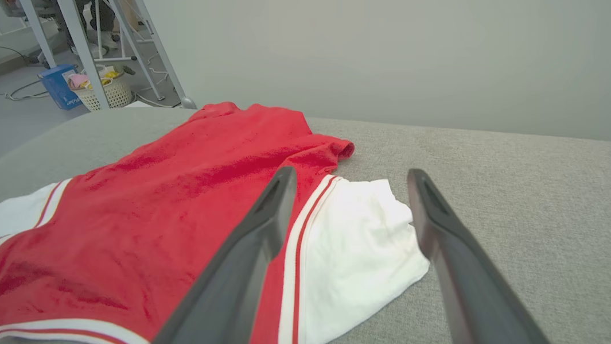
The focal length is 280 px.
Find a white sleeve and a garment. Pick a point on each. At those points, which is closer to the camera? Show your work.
White sleeve: pixel (364, 262), depth ≈ 21.0 cm
Garment: pixel (98, 246), depth ≈ 23.4 cm
Comparison: 21.0 < 23.4
Closer: white sleeve
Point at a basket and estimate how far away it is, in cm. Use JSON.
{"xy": [119, 94], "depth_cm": 121.8}
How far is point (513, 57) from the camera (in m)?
0.45
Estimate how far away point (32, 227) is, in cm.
26.4
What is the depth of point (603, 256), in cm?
20.9
